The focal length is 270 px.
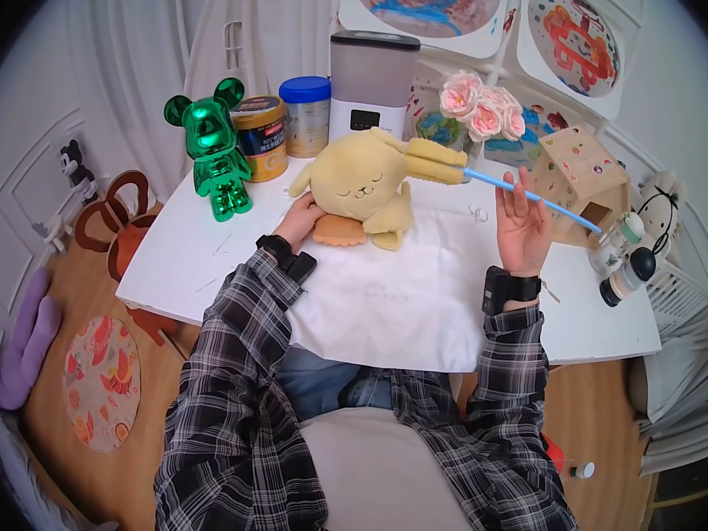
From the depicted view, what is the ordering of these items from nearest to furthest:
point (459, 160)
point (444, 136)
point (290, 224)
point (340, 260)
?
point (459, 160) → point (290, 224) → point (340, 260) → point (444, 136)

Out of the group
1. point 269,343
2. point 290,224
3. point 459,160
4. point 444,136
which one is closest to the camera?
point 459,160

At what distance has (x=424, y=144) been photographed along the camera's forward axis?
1.020ft

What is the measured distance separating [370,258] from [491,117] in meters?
0.372

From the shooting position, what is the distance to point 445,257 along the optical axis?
1.593 ft

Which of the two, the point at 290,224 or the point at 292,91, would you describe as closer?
the point at 290,224

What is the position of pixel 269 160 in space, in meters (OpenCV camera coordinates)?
(-0.187, -0.232, 0.546)

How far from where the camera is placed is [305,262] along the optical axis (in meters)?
0.428

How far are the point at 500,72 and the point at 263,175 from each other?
2.422 feet

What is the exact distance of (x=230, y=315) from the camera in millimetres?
335

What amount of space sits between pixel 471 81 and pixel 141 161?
171.6 centimetres

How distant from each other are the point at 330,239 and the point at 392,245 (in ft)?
0.358

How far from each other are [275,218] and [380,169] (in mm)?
253

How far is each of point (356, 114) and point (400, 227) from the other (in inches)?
10.60

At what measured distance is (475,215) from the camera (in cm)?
55.0

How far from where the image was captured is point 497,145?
0.796 m

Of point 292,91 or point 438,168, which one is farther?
point 292,91

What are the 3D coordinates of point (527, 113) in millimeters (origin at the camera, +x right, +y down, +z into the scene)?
(584, -524, 677)

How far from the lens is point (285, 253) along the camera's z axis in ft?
1.347

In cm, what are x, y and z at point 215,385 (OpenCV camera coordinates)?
(-16.9, 14.4, 27.5)

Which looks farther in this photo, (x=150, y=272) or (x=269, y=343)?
(x=150, y=272)

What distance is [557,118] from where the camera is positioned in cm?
65.7

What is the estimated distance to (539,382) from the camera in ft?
0.999
